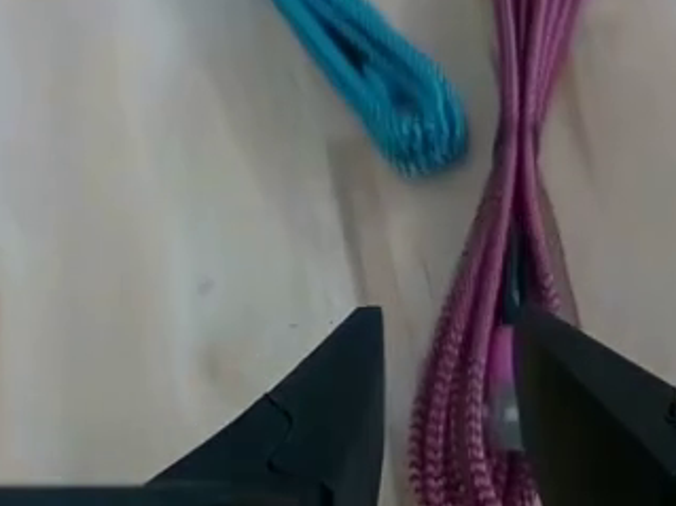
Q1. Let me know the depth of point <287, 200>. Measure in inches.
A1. 6.4 in, roughly.

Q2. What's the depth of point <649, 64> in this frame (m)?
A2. 0.149 m from the camera.

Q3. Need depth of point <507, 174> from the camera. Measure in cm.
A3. The depth is 14.1 cm.

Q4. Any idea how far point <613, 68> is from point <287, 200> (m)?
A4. Roughly 0.081 m.

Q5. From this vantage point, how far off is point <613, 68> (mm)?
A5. I'd estimate 151 mm.

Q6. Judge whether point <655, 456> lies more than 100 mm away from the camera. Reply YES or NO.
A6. NO

